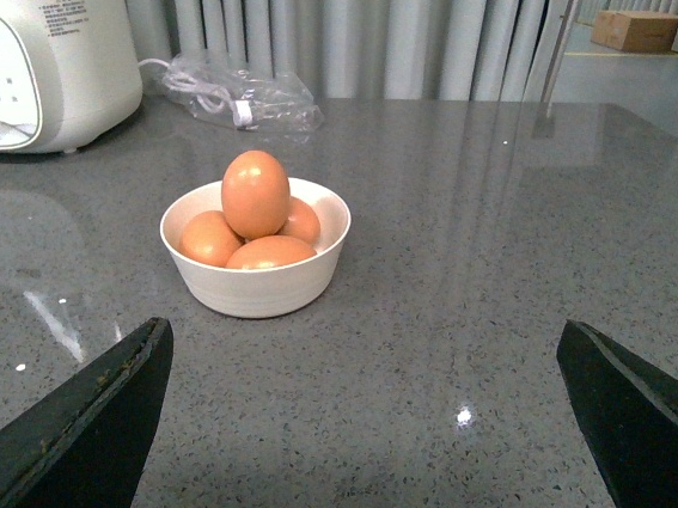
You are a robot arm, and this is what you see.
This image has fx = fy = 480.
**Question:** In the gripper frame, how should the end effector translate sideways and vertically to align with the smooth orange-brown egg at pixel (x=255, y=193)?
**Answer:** left: 4.6 centimeters / down: 5.4 centimeters

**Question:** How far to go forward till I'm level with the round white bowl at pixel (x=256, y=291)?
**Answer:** 13.5 centimeters

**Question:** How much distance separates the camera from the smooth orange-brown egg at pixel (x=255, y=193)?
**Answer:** 28.2 centimeters

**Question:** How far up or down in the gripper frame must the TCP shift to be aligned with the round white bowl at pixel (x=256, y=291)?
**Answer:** down: 9.3 centimeters

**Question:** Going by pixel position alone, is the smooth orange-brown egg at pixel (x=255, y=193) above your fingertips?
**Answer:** yes

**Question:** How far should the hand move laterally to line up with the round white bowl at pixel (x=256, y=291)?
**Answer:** left: 4.3 centimeters

